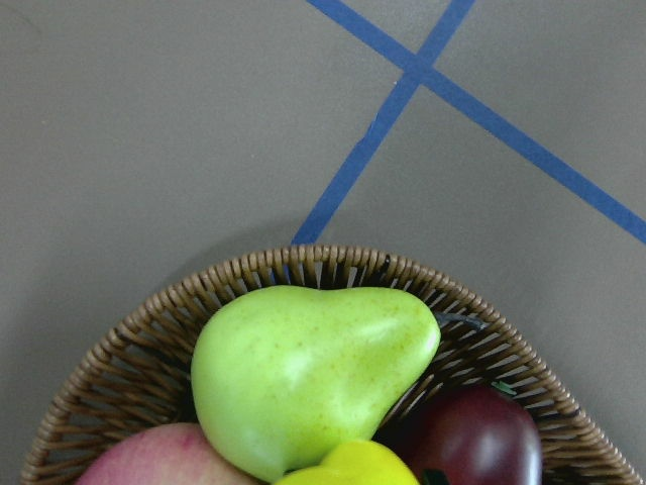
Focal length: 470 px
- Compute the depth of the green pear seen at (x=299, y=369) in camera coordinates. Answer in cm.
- around 15.2 centimetres
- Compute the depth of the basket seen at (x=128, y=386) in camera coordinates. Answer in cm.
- around 19.5 centimetres
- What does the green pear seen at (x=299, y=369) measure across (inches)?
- around 2.3 inches
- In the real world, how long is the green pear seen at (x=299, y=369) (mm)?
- around 89 millimetres
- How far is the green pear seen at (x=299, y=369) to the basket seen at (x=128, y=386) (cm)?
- around 8.7 centimetres
